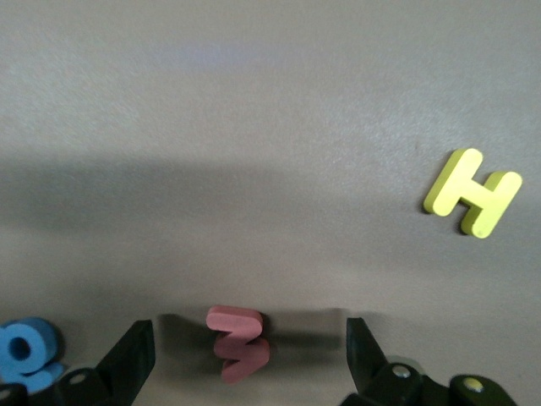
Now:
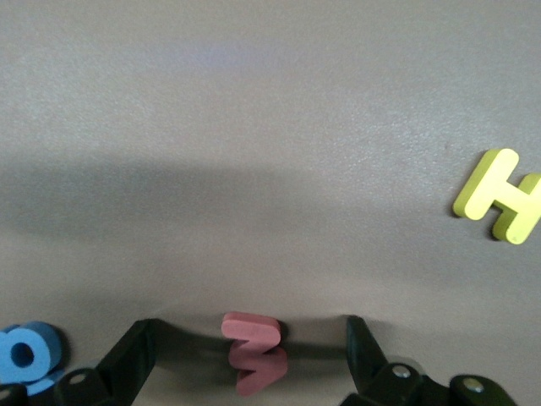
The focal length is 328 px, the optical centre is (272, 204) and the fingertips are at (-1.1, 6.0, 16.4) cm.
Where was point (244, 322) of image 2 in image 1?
[228, 315]
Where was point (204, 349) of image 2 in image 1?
[191, 340]
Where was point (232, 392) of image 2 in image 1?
[218, 380]
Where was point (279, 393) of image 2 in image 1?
[262, 381]
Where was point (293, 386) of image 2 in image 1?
[276, 374]
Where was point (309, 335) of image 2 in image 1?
[290, 326]
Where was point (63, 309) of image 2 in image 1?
[58, 305]
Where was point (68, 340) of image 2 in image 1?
[62, 334]
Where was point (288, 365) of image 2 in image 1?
[270, 354]
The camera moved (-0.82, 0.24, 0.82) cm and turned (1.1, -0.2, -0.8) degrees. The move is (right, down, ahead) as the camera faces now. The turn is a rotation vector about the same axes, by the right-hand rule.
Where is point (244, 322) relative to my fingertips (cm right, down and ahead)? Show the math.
Same point in image 1: (228, 315)
Lens distortion: small
With the camera's turn undone = (228, 315) rotated by (-1.1, 0.2, 0.8) degrees = (227, 321)
Disparity in x = 227 − 244 = -17 px
Pixels from centre = 227 − 272 = -45 px
Depth = (focal length × move right − pixels from centre × move ahead) / disparity = (328 × (-0.82) − (-45) × 0.82) / (-17) = (-268.96 − (-36.9)) / (-17) = -232.06 / (-17) = 13.7 cm
Right of the camera = (x − centre x) × depth / focal length = (244 − 272) × 13.7 / 328 = -1.2 cm
Down from the camera = (y − centre y) × depth / focal length = (322 − 204) × 13.7 / 328 = 4.9 cm
From the fingertips = (right, down, depth) − fingertips = (-1.2, 4.9, 13.7) − (-1.1, 6.0, 16.4) = (-0.1, -1.1, -2.7) cm
Between the fingers? maybe
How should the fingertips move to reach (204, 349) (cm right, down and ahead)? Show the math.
Same point in image 1: (191, 340)
Lens distortion: small
With the camera's turn undone = (191, 340) rotated by (-1.1, 0.2, 0.8) degrees = (190, 346)
Disparity in x = 190 − 204 = -14 px
Pixels from centre = 190 − 272 = -82 px
Depth = (focal length × move right − pixels from centre × move ahead) / disparity = (328 × (-0.82) − (-82) × 0.82) / (-14) = (-268.96 − (-67.24)) / (-14) = -201.72 / (-14) = 14.4 cm
Right of the camera = (x − centre x) × depth / focal length = (204 − 272) × 14.4 / 328 = -3.0 cm
Down from the camera = (y − centre y) × depth / focal length = (349 − 204) × 14.4 / 328 = 6.4 cm
From the fingertips = (right, down, depth) − fingertips = (-3.0, 6.4, 14.4) − (-1.1, 6.0, 16.4) = (-1.9, 0.4, -2.0) cm
Between the fingers? yes
